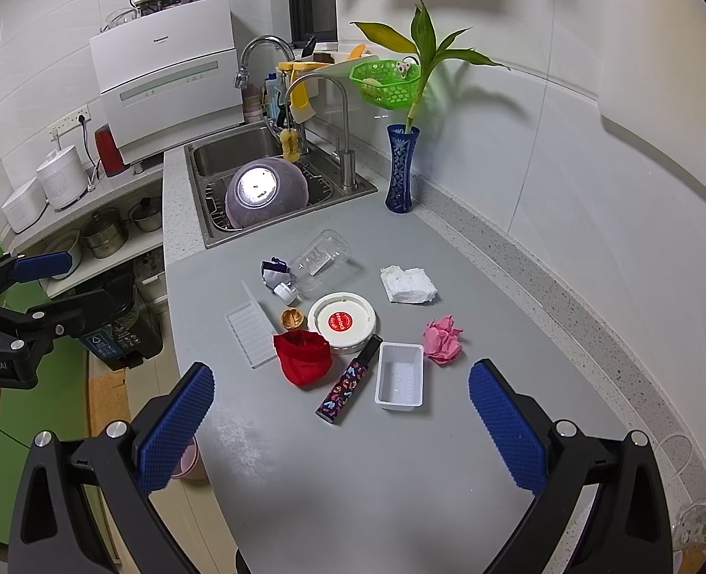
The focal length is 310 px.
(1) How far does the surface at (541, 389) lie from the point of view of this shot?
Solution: roughly 35 cm
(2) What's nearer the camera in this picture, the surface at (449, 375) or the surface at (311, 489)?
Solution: the surface at (311, 489)
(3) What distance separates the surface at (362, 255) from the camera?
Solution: roughly 53 cm
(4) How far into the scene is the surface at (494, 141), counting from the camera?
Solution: roughly 41 cm
